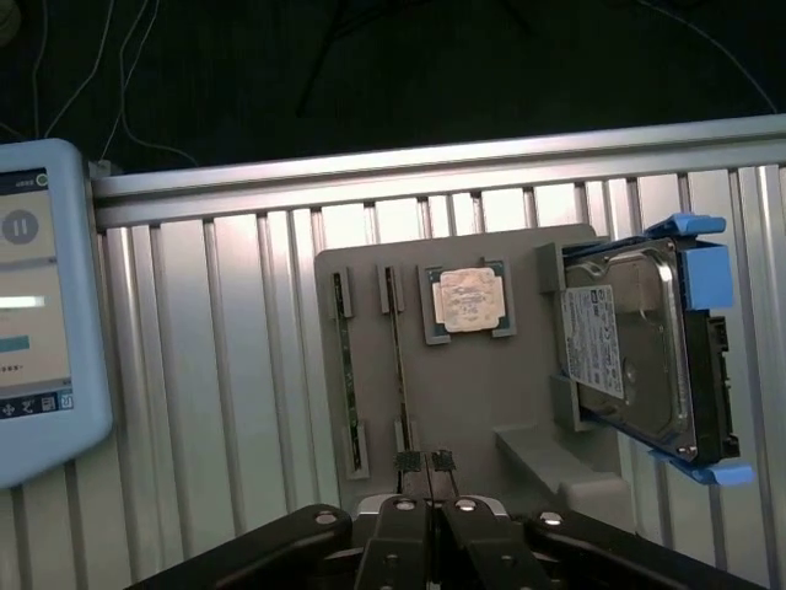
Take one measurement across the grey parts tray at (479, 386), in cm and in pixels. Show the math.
True size ≈ 16.8 cm
Edge pixels: (328, 388), (558, 364)
Apparent size = √((558 − 328)² + (388 − 364)²) = 231 px
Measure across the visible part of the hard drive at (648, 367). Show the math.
True size ≈ 10.2 cm
Edge pixels: (634, 240), (657, 449)
Apparent size = √((657 − 634)² + (449 − 240)²) = 210 px
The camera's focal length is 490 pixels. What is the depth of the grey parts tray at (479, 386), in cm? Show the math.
Depth = focal length × true size ÷ apparent size = 490 × 16.8 ÷ 231 = 35.6 cm
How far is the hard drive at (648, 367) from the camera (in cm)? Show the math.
Depth = focal length × true size ÷ apparent size = 490 × 10.2 ÷ 210 = 23.8 cm
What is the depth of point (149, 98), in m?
1.21
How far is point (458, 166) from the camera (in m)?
0.36
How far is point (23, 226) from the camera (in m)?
0.32
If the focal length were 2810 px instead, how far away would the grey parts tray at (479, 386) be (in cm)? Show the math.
Depth = focal length × true size ÷ apparent size = 2810 × 16.8 ÷ 231 = 204.4 cm
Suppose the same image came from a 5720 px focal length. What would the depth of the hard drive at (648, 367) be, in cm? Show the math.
Depth = focal length × true size ÷ apparent size = 5720 × 10.2 ÷ 210 = 277.8 cm
